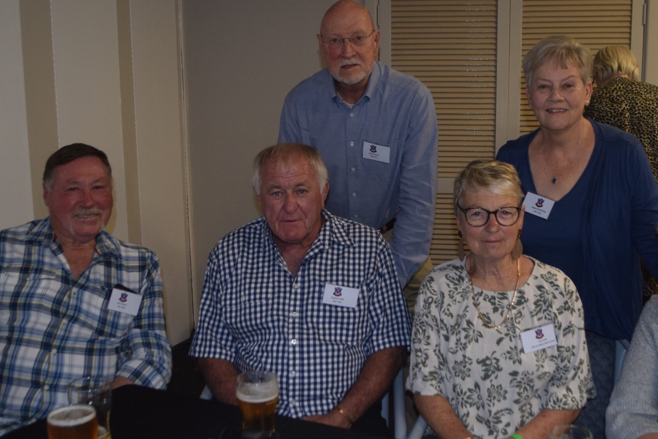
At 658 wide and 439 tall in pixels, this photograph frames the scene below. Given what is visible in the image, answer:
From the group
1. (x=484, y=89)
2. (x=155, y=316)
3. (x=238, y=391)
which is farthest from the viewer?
(x=484, y=89)

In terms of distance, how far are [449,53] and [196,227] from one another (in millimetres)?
2342

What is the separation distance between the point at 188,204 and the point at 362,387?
3.33m

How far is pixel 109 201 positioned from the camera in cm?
235

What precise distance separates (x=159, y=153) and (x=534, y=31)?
2811 mm

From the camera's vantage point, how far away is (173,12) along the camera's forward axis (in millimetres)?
4839

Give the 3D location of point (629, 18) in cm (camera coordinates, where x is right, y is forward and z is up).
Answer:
(216, 466, 144)

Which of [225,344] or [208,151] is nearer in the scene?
[225,344]

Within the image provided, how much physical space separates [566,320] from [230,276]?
1081mm

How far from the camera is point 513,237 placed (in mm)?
1954

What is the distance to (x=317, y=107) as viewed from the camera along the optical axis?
3.03 metres

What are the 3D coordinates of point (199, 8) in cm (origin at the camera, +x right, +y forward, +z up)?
(-96, 509, 158)

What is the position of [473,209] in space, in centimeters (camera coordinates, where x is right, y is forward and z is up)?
(43, 196, 3)

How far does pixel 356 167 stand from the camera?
301cm

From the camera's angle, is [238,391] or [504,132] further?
[504,132]

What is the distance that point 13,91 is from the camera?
119 inches

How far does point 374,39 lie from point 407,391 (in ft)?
4.98

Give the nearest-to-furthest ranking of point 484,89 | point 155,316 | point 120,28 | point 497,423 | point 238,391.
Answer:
point 238,391 → point 497,423 → point 155,316 → point 120,28 → point 484,89

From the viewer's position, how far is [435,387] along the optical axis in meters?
1.94

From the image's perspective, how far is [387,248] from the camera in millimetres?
2296

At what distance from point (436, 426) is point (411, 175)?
1.28 meters

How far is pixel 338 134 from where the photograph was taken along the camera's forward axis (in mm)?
3002

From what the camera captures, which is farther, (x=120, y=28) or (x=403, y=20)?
(x=403, y=20)
